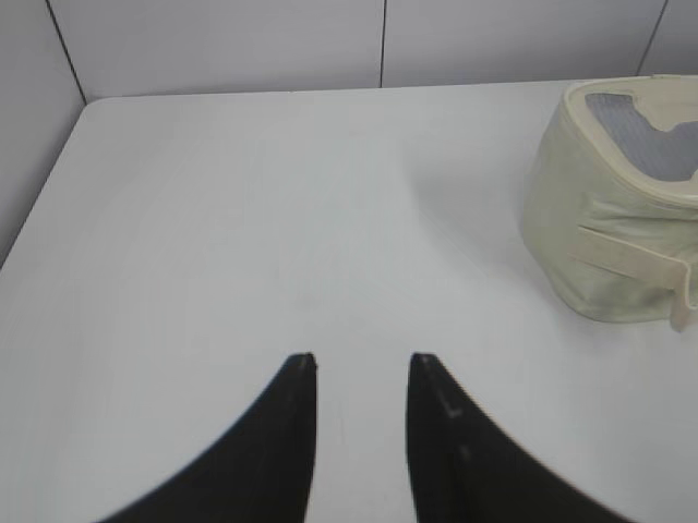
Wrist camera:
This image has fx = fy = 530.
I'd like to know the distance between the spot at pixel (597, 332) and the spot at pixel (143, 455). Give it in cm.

roughly 34.3cm

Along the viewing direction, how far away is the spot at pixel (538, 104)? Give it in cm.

I'd estimate 66.6cm.

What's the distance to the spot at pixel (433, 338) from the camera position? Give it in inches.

I'd say 16.5in.

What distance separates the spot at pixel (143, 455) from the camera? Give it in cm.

About 35.2cm from the camera.

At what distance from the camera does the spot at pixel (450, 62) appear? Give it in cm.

The depth is 70.3cm.

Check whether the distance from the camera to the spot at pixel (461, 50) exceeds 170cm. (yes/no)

No

